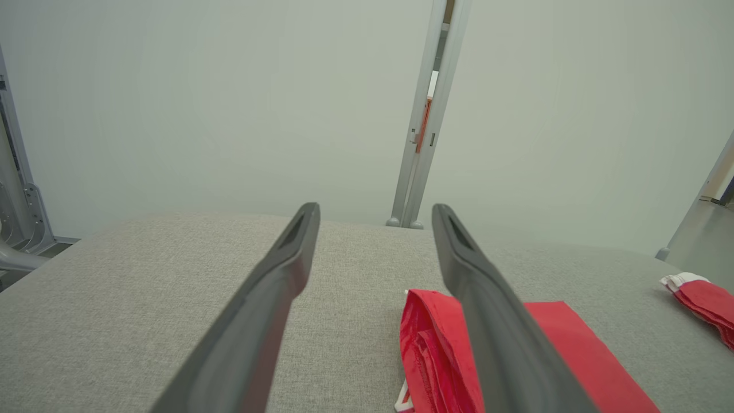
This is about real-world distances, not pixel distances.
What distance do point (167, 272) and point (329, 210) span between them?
50.9 centimetres

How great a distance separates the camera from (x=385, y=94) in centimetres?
70.5

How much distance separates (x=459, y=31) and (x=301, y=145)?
47.2 cm

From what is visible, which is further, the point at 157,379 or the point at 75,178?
the point at 75,178

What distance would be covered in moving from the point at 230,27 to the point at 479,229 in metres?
0.847

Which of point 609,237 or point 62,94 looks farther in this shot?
point 609,237

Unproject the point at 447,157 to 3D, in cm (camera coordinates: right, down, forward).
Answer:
(22.4, -10.9, 77.1)

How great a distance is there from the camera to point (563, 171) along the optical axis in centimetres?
80.6

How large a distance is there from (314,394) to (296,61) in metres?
0.663

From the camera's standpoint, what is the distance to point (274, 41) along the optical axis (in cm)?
64.2

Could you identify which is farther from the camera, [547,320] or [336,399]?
[547,320]

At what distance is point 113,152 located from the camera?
708mm

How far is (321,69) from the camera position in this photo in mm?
672

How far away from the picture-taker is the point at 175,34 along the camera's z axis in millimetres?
620

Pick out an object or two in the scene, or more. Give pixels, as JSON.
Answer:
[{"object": "wrists", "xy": [702, 302]}]

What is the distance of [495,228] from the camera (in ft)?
2.837

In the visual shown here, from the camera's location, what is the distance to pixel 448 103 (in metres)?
0.717

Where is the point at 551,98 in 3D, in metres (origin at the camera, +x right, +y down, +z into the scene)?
(0.486, -0.259, 0.725)
